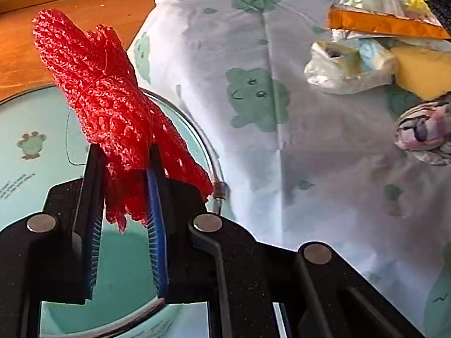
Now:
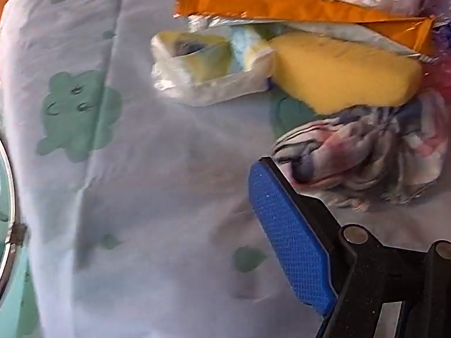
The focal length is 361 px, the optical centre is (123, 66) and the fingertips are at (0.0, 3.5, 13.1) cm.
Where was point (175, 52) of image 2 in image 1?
[329, 55]
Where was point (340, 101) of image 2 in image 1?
[438, 90]
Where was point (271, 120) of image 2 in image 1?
[387, 107]
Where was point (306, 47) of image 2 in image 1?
[414, 54]
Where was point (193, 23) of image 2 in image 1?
[335, 35]
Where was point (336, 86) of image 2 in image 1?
[435, 80]
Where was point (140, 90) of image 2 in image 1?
[298, 83]
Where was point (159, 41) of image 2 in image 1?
[318, 46]
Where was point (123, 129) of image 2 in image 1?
[294, 110]
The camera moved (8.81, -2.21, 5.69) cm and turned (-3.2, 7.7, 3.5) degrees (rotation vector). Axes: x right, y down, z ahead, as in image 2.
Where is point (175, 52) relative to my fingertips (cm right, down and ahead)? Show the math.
Match in image 1: (329, 55)
Lens distortion: too large to triangulate
Estimated depth ≈ 19.2 cm
Right of the camera = (x - centre x) · depth / focal length = (175 - 123) · 19.2 / 361 = 2.8 cm
Down from the camera = (y - centre y) · depth / focal length = (52 - 66) · 19.2 / 361 = -0.7 cm
From the fingertips = (right, down, depth) - fingertips = (2.8, -0.7, 19.2) - (0.0, 3.5, 13.1) = (2.8, -4.2, 6.1) cm
Would the fingertips close on that exact spot? no
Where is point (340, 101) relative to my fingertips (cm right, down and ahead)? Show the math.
Match in image 1: (438, 90)
Lens distortion: large, but it mostly cancels out here
With the camera's turn undone = (438, 90) rotated by (3.2, -7.7, -3.5) degrees = (361, 52)
Disparity in y = 52 - 101 = -49 px
Pixels from centre = 52 - 66 = -14 px
Depth = (focal length · move down - pixels from centre · move ahead) / disparity = (361 · (-2.21) - (-14) · 5.69) / (-49) = (-797.81 - (-79.66)) / (-49) = -718.15 / (-49) = 14.7 cm
Right of the camera ≈ 10.2 cm
Down from the camera ≈ 1.6 cm
From the fingertips = (right, down, depth) - fingertips = (10.2, 1.6, 14.7) - (0.0, 3.5, 13.1) = (10.2, -1.9, 1.6) cm
Would the fingertips close on that exact spot? no
